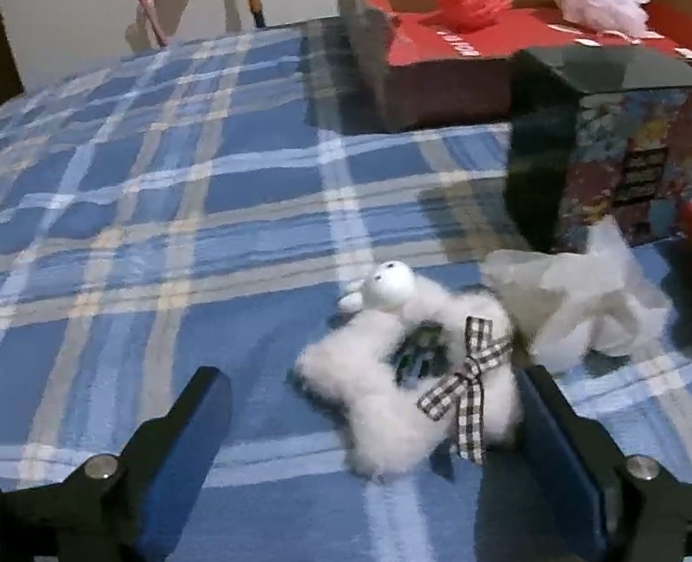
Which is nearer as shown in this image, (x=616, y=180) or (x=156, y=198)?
(x=616, y=180)

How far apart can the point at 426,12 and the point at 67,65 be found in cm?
131.6

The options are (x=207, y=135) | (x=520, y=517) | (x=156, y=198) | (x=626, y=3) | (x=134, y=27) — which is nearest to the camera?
(x=520, y=517)

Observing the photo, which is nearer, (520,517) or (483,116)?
(520,517)

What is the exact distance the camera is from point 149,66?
381 mm

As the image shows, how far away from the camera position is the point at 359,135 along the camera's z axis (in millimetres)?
227

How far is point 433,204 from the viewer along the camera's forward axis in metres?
0.18

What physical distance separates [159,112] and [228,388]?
0.24 metres

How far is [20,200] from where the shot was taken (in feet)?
0.75

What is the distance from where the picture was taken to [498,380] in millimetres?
111

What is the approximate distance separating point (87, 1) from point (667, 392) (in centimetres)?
154.7

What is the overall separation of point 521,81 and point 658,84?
1.84 inches

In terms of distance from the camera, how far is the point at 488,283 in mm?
143

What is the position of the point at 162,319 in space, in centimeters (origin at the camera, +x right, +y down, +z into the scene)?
(-6.3, 1.4, 15.3)

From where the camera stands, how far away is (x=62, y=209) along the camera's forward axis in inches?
8.40

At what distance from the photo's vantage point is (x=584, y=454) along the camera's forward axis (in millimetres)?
76

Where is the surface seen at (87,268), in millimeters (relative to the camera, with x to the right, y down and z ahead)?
(-109, -4, 177)

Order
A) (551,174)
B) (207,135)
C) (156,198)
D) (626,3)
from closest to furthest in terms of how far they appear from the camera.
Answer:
(551,174) → (156,198) → (207,135) → (626,3)

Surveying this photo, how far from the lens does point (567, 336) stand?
4.55 inches

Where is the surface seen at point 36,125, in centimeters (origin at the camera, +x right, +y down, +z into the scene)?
(-26.6, -12.6, 32.2)

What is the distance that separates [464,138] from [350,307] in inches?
4.63

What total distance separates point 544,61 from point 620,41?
0.997 feet

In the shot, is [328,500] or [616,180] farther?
[616,180]
